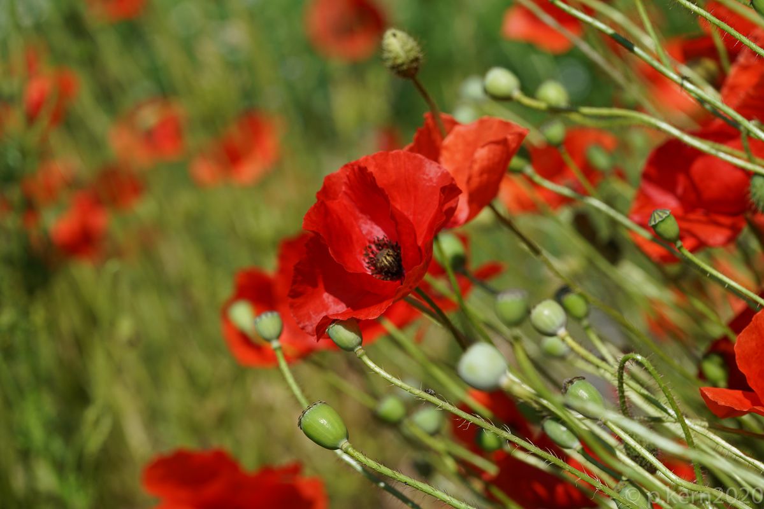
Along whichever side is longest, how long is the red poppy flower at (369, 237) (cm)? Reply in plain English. Judging from the image, the red poppy flower at (369, 237) is about 6.3cm long.
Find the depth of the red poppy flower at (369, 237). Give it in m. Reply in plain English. In camera coordinates, the red poppy flower at (369, 237) has a depth of 0.393m.
